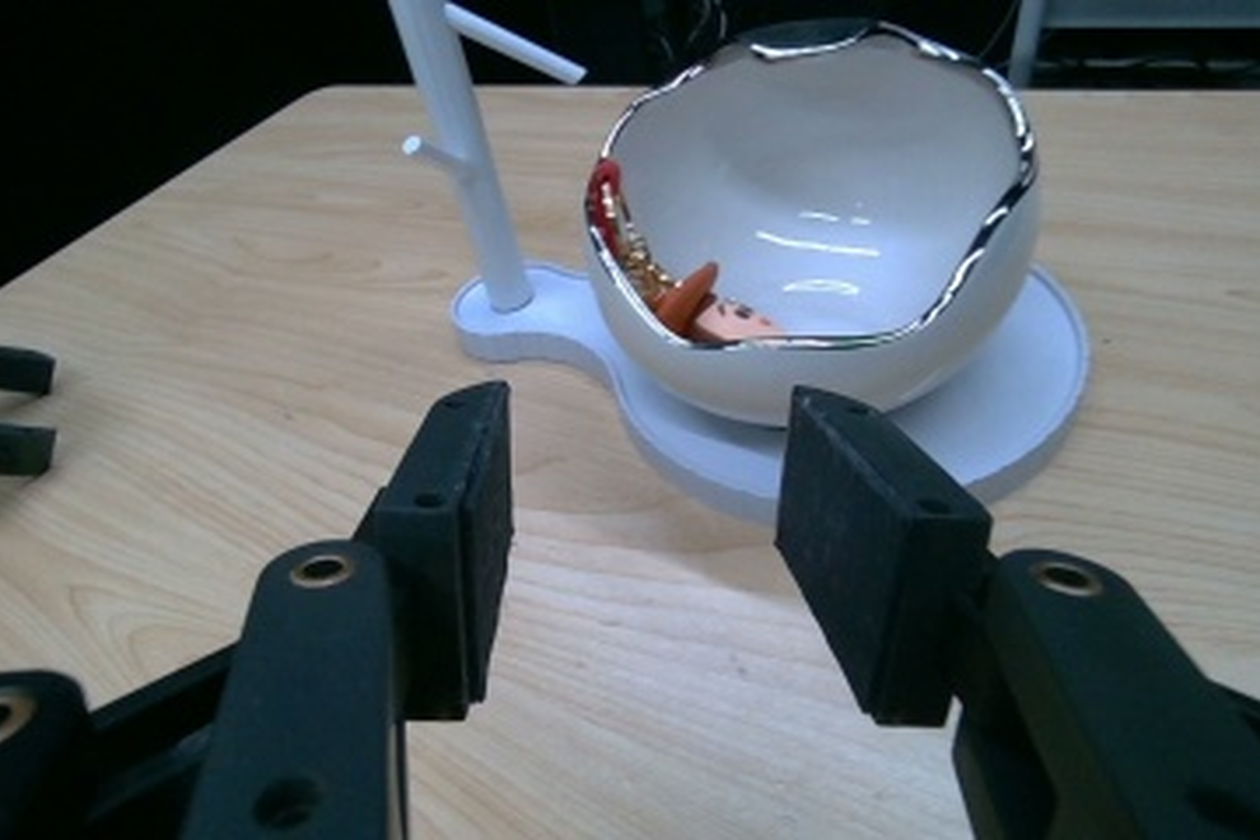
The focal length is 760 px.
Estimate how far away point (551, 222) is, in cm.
42.3
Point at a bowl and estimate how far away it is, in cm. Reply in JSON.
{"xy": [813, 204], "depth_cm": 28.3}
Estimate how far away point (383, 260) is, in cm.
43.3
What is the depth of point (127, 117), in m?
0.95
